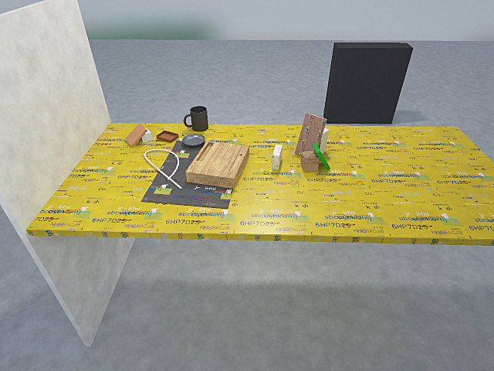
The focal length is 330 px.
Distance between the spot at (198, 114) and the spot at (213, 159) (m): 0.30
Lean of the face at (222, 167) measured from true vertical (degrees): 90
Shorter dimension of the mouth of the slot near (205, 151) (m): 0.02
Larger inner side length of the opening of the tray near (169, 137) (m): 0.07
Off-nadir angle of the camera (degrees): 53
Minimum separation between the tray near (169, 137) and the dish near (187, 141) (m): 0.04
